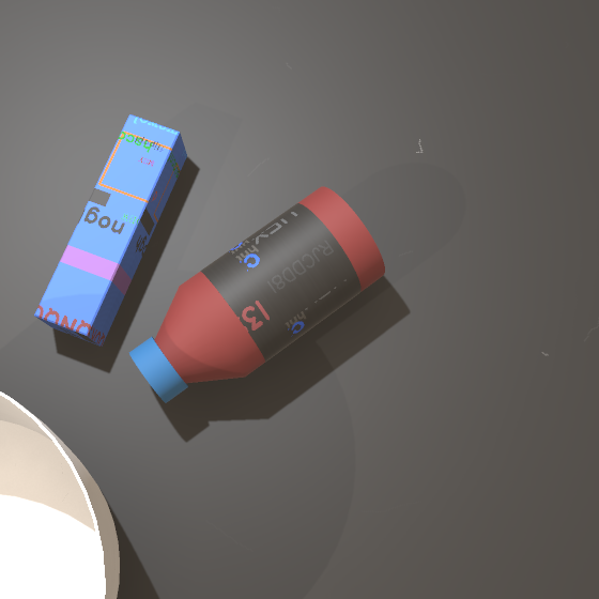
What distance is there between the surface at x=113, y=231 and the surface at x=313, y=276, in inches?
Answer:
4.1 inches
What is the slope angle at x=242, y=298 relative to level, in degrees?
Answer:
4°
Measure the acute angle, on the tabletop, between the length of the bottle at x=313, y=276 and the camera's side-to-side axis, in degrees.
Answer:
37°
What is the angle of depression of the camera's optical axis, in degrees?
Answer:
76°
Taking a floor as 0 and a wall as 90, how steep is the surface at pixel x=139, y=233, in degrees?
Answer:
89°
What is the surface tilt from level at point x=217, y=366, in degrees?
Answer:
59°
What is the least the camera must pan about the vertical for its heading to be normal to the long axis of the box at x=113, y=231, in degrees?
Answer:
69°
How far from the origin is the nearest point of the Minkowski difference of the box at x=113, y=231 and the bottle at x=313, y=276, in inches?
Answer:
0.9 inches
